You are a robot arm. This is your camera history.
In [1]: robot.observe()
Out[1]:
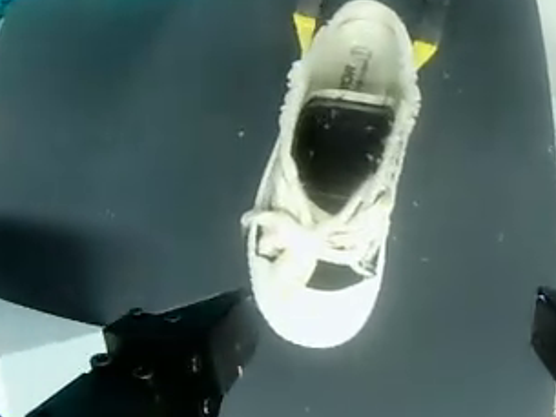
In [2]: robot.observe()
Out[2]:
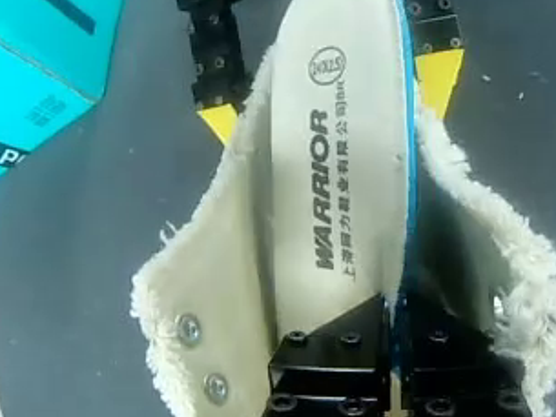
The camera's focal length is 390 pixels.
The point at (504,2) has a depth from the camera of 159 mm.
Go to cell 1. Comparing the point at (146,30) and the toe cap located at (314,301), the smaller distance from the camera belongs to the toe cap located at (314,301).
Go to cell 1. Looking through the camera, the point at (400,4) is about 266 mm away.
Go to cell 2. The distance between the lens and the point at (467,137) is 159 mm.
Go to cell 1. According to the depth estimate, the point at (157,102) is 331 mm from the camera.
